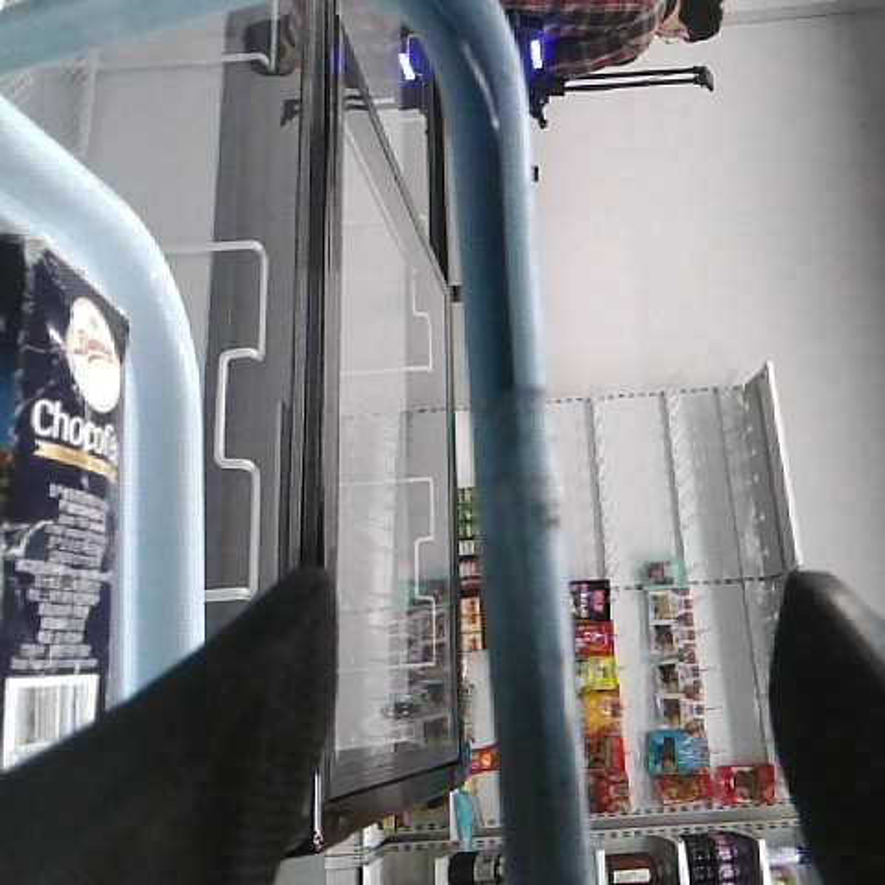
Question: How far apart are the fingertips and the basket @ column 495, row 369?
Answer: Approx. 4.0 centimetres

